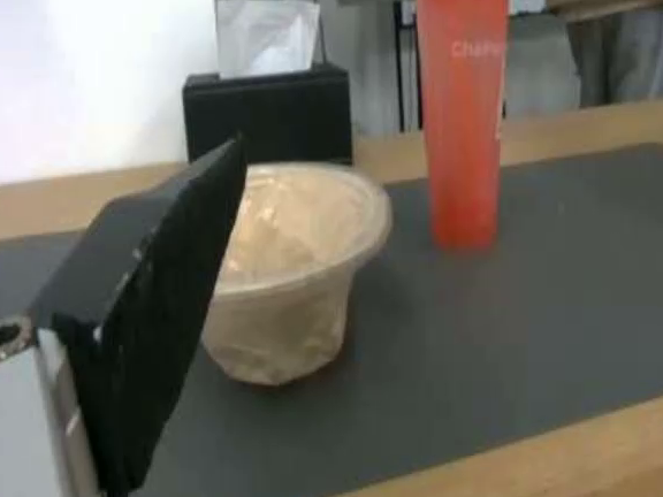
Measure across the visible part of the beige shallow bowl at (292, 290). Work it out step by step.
True size ≈ 14.5 cm
Edge pixels: (266, 383), (329, 166)
Size in pixels = √((329 − 266)² + (383 − 166)²) = 226 px
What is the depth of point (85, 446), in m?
0.08
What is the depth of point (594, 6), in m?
1.23
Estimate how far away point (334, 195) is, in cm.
40.3
